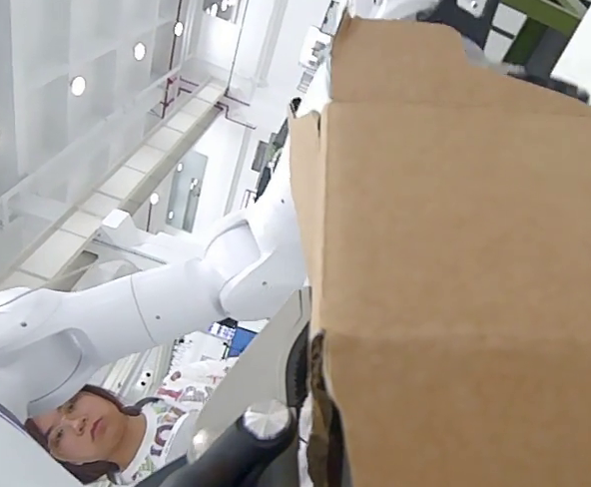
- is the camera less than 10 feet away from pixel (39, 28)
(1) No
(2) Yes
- 1
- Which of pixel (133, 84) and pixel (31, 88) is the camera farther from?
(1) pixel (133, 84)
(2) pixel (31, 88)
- 1
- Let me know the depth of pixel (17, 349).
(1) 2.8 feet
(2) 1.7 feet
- 2
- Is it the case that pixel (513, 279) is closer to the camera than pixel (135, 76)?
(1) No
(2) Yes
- 2
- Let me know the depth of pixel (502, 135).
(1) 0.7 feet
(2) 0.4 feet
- 2
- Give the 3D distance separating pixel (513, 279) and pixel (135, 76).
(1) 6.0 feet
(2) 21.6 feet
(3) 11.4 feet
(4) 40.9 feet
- 2
